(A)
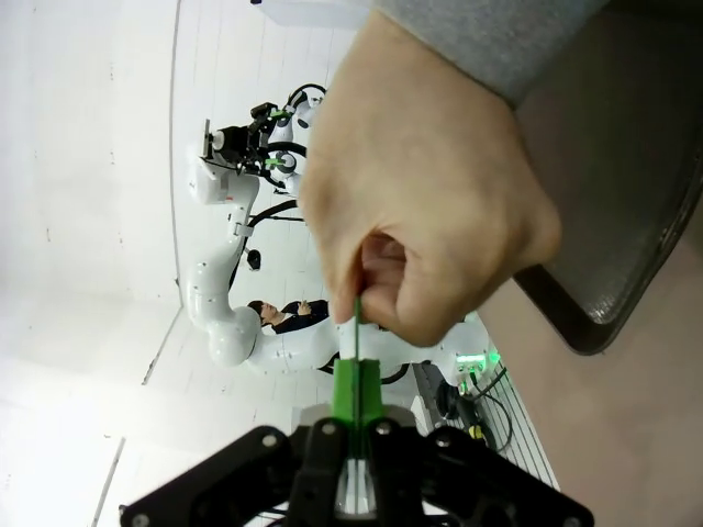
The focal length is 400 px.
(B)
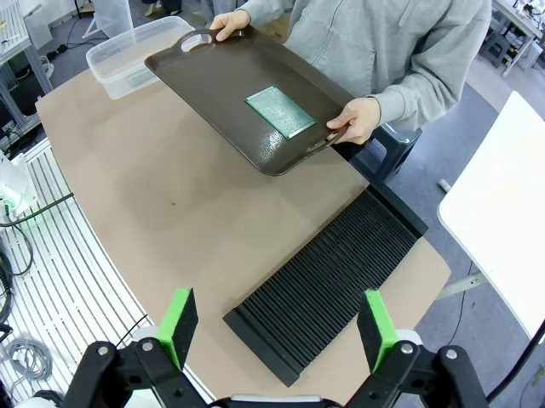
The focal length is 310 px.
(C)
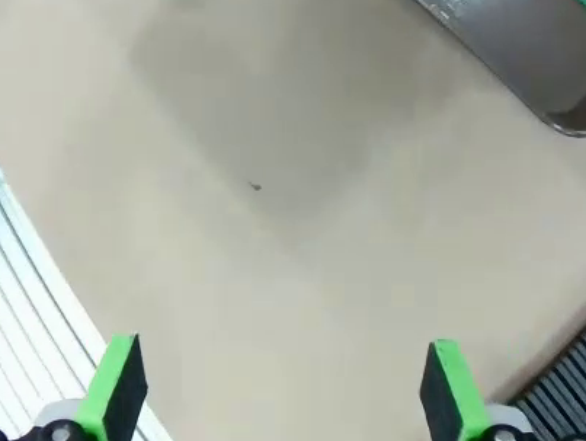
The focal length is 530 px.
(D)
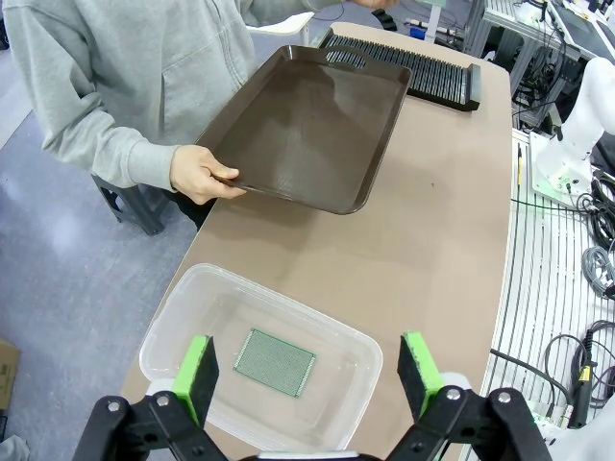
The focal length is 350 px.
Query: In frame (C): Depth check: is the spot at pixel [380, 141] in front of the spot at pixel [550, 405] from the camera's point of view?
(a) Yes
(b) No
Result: b
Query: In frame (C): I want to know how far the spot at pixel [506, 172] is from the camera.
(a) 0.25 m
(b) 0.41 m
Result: b
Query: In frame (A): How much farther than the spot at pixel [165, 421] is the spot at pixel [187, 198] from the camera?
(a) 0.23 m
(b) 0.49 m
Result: b
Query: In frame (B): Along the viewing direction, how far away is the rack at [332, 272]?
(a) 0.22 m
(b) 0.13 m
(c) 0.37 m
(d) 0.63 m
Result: d
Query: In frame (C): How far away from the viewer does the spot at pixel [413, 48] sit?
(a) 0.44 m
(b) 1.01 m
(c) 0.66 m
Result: a
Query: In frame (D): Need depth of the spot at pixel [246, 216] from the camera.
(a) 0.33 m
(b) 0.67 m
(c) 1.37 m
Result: b
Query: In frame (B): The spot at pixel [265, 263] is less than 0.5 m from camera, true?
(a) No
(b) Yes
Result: a
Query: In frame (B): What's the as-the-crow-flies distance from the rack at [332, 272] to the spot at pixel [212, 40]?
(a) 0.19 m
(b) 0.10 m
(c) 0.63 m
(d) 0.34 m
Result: c
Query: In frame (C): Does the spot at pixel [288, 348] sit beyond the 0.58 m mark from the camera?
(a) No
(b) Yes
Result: a
